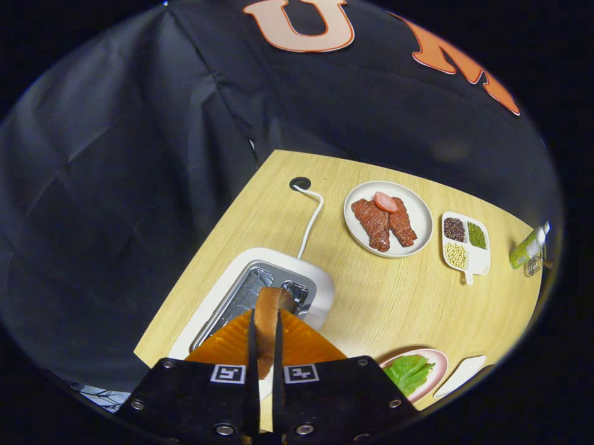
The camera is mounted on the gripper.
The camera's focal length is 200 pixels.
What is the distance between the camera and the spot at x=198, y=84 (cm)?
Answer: roughly 53.2 centimeters
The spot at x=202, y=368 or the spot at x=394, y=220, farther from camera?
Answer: the spot at x=394, y=220
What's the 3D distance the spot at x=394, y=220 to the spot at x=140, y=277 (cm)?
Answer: roughly 85.5 centimeters
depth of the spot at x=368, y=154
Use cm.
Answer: roughly 66.9 centimeters
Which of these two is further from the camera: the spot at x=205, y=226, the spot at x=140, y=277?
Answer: the spot at x=205, y=226
